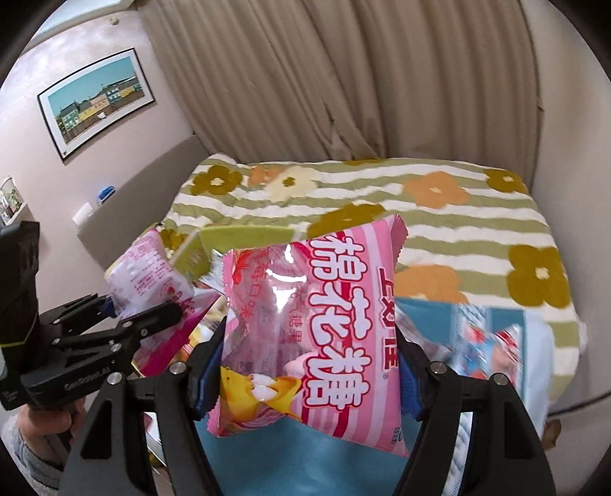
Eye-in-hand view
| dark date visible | no |
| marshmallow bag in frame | yes |
